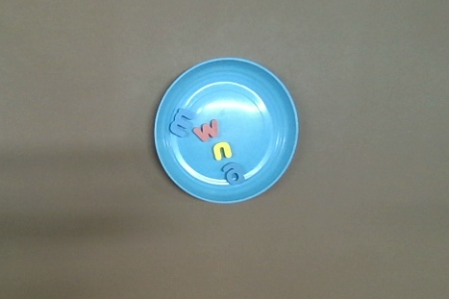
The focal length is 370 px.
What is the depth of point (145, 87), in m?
0.518
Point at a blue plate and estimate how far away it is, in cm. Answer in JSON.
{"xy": [226, 120], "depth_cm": 52.6}
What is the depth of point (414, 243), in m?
0.572
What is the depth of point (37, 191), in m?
0.546
